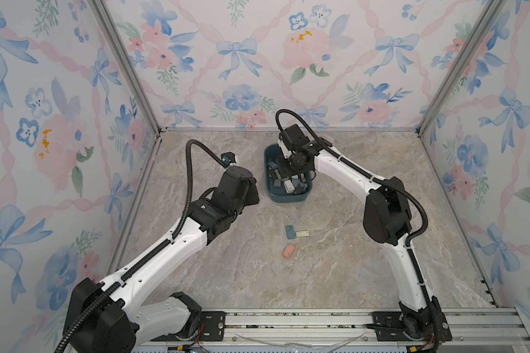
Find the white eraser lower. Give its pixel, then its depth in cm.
(288, 187), 101.7 cm
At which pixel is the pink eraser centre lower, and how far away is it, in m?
(288, 251), 0.881 m
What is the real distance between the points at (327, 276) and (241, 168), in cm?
45.8
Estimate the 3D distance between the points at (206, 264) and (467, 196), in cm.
92.4
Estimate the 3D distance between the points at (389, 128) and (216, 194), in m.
0.949
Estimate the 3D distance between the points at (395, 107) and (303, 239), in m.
0.691
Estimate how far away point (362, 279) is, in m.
0.840
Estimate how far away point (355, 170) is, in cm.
64.0
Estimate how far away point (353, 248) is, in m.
0.897
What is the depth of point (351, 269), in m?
0.857
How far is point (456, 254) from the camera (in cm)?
88.8
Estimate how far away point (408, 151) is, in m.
1.158
